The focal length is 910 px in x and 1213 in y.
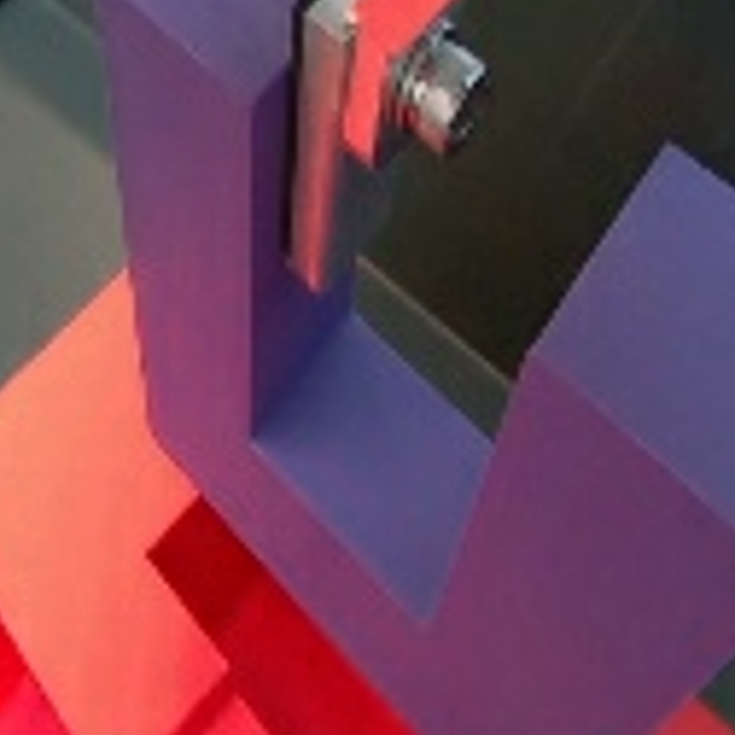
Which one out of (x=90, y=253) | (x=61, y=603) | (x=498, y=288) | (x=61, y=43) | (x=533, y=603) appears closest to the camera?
(x=533, y=603)

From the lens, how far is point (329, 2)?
4.50 inches

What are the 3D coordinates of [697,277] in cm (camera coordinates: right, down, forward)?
(3.7, -0.8, 11.2)

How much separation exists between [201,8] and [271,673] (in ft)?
0.546

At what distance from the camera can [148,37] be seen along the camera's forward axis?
0.404ft

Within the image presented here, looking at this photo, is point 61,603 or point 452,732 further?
point 61,603

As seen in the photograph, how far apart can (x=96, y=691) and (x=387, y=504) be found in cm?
8.2

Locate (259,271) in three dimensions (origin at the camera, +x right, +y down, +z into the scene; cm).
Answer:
(-1.7, -1.1, 14.0)

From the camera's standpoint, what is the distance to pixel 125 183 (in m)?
0.150

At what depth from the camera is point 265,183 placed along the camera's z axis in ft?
0.422

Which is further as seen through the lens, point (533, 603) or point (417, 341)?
point (417, 341)

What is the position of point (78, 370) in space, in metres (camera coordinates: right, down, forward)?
(-0.081, 0.001, 0.248)

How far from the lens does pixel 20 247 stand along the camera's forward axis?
0.347m

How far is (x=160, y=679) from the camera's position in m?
0.204

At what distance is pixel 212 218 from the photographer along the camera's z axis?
0.449 feet

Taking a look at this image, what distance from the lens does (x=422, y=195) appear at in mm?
309

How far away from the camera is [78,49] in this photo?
1.330ft

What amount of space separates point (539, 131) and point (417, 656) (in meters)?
0.143

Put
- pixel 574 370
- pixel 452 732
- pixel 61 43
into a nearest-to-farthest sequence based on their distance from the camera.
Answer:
1. pixel 574 370
2. pixel 452 732
3. pixel 61 43

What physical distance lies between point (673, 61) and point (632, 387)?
154 millimetres

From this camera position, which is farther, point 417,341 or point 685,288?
point 417,341

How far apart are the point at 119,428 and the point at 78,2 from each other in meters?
0.234

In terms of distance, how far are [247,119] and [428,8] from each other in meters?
0.025
